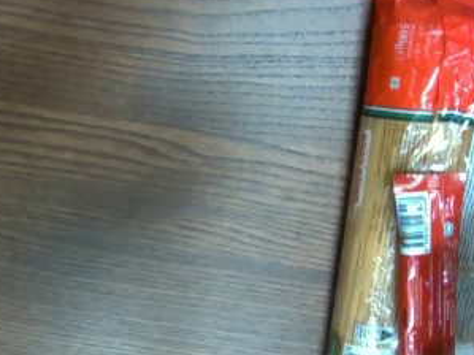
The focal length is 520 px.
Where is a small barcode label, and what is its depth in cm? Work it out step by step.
Pixel: (412, 200)
Edges: (412, 192), (416, 253)
Size in pixels = sqrt((416 - 412)^2 + (253 - 192)^2) = 61 px
Actual size ≈ 3.3 cm
Distance from the camera = focal length * actual size / size in pixels = 520 * 3.3 / 61 = 28.1 cm
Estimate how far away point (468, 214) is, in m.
0.271
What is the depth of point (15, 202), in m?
0.297
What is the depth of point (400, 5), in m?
0.257
